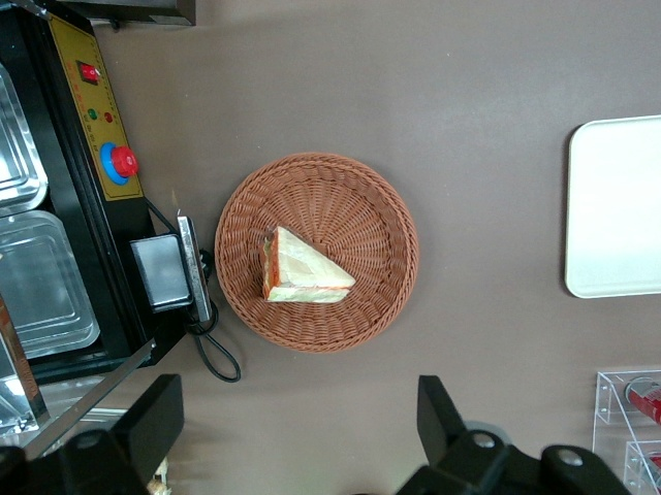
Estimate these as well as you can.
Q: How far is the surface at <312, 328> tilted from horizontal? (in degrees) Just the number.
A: 50
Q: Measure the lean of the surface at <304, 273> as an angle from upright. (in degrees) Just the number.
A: 24
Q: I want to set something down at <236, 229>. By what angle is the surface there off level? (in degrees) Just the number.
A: 57
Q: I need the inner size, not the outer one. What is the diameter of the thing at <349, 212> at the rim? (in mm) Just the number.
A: 274
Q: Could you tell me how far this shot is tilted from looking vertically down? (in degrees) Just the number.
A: 11
